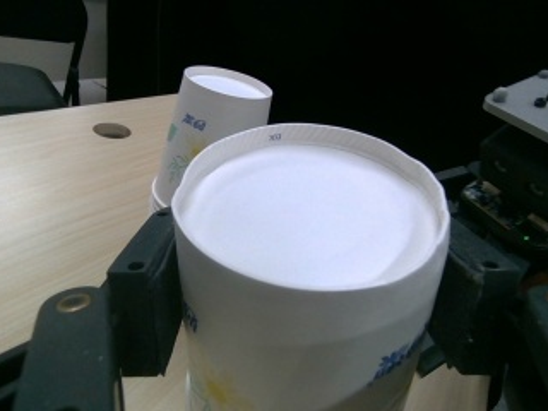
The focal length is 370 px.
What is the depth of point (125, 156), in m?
0.466
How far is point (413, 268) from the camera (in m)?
0.064
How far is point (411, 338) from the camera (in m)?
0.072
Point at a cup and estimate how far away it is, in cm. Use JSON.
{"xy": [312, 213], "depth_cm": 7.9}
